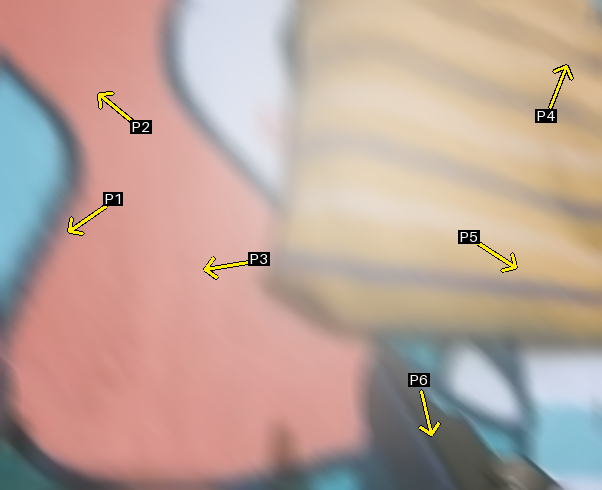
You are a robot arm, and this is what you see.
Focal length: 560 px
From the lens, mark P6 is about 8.9 centimetres away.
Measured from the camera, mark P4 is 23.8 centimetres away.
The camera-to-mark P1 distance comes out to 18.8 centimetres.
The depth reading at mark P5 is 20.3 centimetres.
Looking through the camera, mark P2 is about 22.0 centimetres away.
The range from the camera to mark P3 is 19.6 centimetres.
